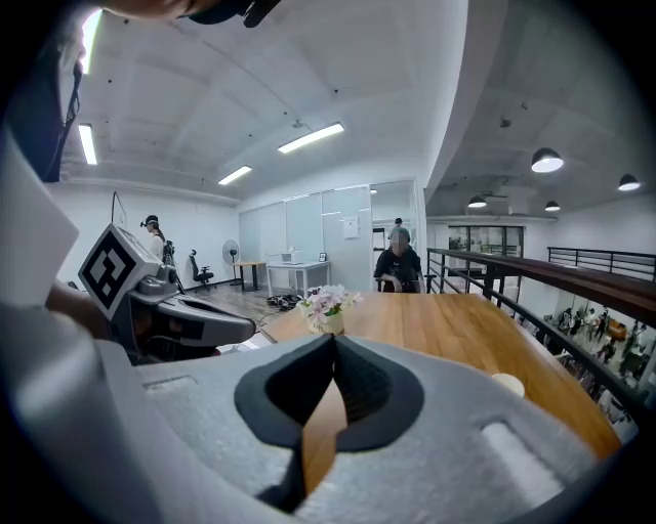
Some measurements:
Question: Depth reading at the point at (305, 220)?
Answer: About 3.8 m.

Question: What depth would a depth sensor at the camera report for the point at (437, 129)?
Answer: About 1.3 m.

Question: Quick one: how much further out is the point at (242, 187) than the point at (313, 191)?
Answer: About 1.1 m.

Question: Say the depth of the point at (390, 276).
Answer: About 1.5 m.

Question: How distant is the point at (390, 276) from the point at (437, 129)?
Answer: About 1.9 m.

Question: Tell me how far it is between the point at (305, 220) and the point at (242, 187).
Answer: About 3.1 m.

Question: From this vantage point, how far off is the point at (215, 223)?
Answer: About 4.2 m.

